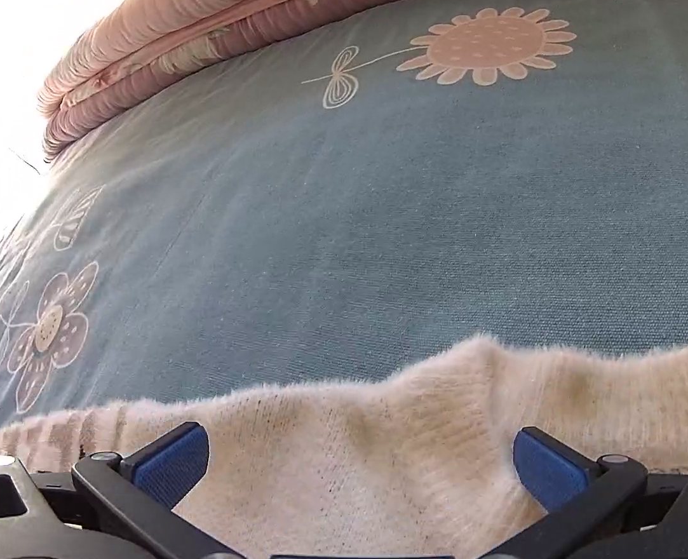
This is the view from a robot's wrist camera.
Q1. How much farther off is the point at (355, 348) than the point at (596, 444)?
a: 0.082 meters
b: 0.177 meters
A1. a

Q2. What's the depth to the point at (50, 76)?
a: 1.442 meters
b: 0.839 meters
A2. b

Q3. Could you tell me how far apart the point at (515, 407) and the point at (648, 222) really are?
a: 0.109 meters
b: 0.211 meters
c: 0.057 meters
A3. a

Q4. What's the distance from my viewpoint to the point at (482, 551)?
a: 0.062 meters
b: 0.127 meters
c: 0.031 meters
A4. b

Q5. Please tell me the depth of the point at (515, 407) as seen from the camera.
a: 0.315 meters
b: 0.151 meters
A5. b

